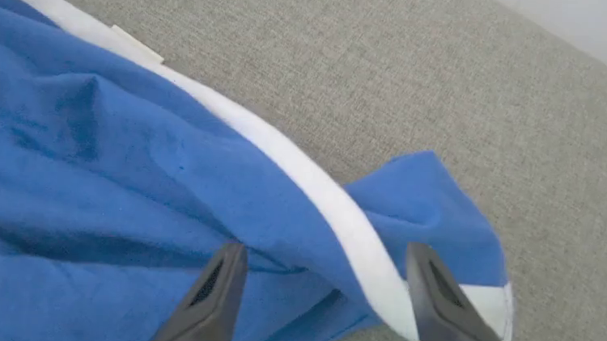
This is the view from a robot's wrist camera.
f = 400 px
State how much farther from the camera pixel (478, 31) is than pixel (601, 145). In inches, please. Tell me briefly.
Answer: 1.5 inches farther.
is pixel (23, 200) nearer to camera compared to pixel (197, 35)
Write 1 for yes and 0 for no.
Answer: 1
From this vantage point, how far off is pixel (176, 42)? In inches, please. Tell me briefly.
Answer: About 7.8 inches from the camera.
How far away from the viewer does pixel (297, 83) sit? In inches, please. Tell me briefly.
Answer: 7.4 inches, roughly.
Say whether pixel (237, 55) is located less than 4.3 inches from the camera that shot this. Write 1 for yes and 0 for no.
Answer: 0
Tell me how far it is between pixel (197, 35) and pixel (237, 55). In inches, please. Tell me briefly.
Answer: I'd say 0.9 inches.
